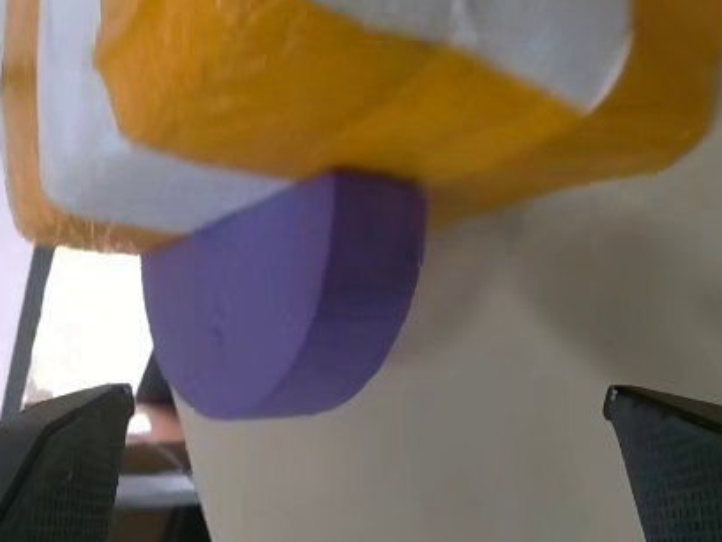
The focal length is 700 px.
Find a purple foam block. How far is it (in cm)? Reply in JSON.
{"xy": [293, 267], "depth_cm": 15.1}
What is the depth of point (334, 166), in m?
0.138
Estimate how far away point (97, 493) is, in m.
0.087
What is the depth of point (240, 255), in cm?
17.2
